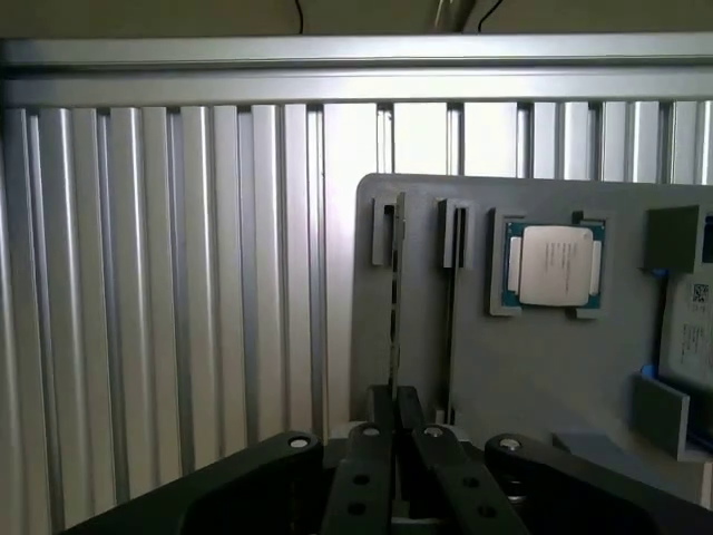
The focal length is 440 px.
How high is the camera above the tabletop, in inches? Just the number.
10
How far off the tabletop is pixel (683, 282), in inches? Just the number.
1
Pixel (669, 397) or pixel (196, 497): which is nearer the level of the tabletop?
pixel (669, 397)
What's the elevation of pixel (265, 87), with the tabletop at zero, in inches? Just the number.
0
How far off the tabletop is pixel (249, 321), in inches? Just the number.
0
